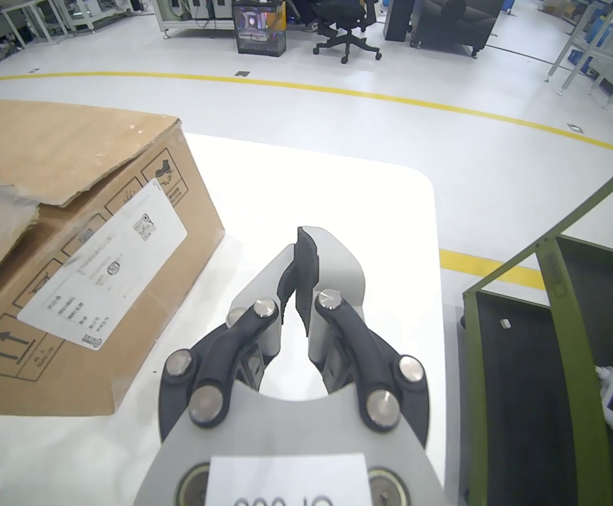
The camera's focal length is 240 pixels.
- How far are the point at (x=61, y=75) and the point at (x=193, y=17) from each other, in meters? No need to be exact.
- 1.6 m.
- Let me know the depth of the point at (x=518, y=284). [meters] No need to be exact.
- 1.0 m.
- distance from camera to the point at (x=170, y=51), in meters? No need to be exact.
- 2.3 m.
- If you measured straight from the point at (x=518, y=284) to the point at (x=333, y=115) with a ruler, what would you get, in meters? No need to be exact.
- 1.5 m.
- in the picture how much farther away the point at (x=96, y=66) is than the point at (x=221, y=359)
[meters] No need to be exact.
- 2.1 m.
